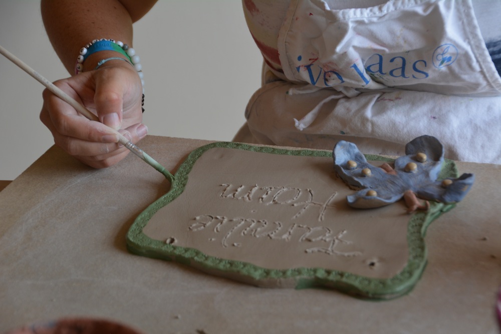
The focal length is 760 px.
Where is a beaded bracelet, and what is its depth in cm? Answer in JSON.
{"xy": [112, 47], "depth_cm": 77.3}
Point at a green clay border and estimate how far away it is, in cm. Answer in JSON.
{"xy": [287, 274], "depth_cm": 54.3}
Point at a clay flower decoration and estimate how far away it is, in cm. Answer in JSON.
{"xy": [400, 177], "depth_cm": 61.6}
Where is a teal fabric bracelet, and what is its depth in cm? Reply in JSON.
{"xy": [104, 47], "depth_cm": 77.1}
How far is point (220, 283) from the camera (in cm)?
55.7
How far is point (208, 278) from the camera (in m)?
0.563
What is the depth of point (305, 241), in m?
0.572
